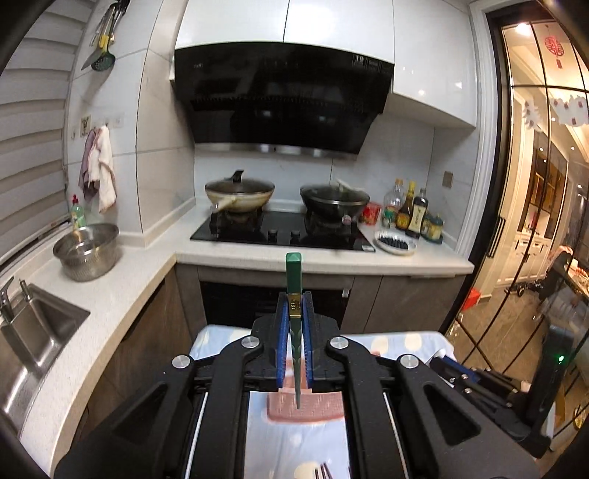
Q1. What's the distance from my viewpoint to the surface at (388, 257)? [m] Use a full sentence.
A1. The estimated depth of the surface at (388, 257) from the camera is 0.863 m.

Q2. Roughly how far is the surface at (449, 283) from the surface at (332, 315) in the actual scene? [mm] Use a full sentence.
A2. Measured in 3D, the distance from the surface at (449, 283) to the surface at (332, 315) is 587 mm.

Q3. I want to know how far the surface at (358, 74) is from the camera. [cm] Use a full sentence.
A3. The depth of the surface at (358, 74) is 69.1 cm.

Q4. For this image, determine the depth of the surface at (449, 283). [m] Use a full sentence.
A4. The surface at (449, 283) is at a depth of 0.884 m.

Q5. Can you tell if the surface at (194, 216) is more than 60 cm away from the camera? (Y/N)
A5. Y

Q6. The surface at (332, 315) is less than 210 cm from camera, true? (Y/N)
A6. Y

